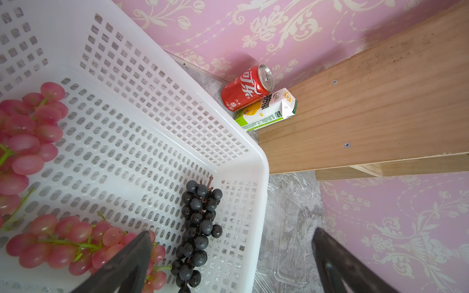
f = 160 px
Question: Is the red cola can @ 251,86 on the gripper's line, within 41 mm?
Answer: No.

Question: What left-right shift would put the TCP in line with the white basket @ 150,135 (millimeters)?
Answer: 133 mm left.

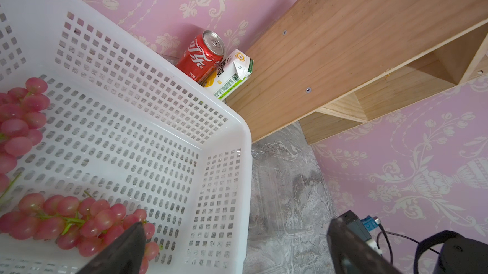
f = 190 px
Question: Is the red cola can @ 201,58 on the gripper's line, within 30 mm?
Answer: No.

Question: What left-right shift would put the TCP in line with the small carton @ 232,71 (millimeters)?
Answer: 8 mm left.

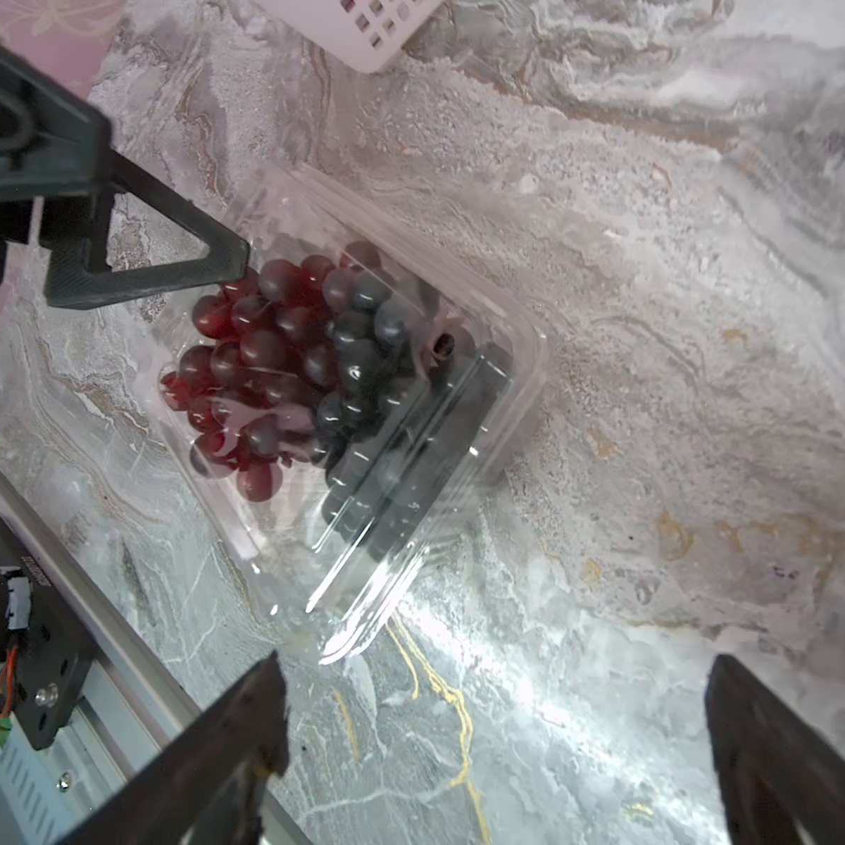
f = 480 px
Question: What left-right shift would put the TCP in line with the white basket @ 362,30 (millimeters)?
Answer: 71 mm left.

